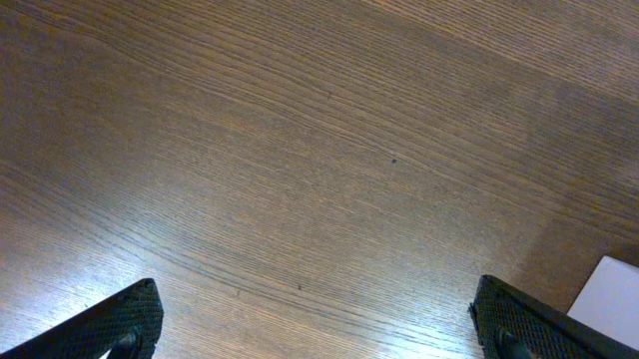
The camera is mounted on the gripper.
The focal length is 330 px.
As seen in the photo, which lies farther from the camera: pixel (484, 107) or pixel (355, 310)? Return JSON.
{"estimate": "pixel (355, 310)"}
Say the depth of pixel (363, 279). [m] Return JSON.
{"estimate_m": 0.293}
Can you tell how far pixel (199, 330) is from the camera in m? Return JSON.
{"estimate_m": 0.312}
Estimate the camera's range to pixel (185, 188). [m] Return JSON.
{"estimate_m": 0.283}
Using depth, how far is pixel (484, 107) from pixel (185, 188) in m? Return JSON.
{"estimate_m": 0.259}
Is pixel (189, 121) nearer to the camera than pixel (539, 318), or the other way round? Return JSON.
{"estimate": "pixel (539, 318)"}
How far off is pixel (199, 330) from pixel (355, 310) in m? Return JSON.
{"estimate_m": 0.153}
